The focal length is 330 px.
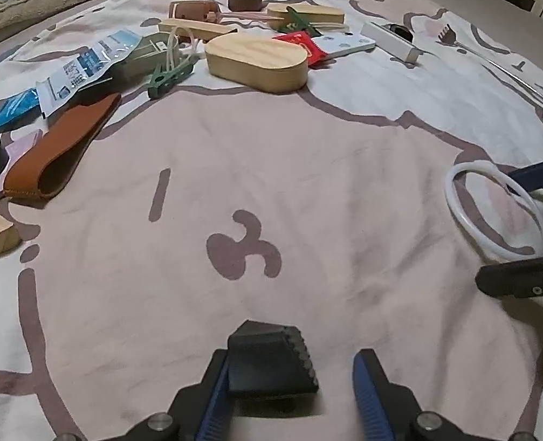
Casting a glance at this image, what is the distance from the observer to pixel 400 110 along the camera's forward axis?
0.736 feet

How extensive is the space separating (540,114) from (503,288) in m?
0.29

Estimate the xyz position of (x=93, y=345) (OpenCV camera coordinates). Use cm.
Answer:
(-7.6, 4.9, 11.8)

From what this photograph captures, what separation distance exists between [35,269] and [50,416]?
0.246 feet

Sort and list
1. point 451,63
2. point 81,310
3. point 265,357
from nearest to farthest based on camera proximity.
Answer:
point 265,357
point 81,310
point 451,63

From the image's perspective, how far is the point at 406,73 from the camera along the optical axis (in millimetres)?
268

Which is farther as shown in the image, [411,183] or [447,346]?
[411,183]

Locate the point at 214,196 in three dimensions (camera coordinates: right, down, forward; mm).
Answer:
(-29, -12, 166)

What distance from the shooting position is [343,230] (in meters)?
0.15

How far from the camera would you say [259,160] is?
183 millimetres

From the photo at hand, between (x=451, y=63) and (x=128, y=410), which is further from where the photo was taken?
(x=451, y=63)

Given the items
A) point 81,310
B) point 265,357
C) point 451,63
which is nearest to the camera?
point 265,357

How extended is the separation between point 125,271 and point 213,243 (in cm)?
4.3

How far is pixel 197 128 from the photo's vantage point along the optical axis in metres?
0.20

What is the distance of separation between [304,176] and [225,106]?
0.08 meters

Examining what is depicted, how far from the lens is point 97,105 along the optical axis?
0.21 metres

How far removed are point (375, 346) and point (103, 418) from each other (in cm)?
11.3

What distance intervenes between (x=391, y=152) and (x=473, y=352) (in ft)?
0.41

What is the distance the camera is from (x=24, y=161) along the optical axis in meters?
0.17

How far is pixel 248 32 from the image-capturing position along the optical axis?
0.30 meters

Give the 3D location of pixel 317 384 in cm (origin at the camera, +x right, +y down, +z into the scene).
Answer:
(1.5, 5.4, 10.0)

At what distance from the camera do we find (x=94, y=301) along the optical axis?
0.13 metres

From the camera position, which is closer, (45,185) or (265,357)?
(265,357)
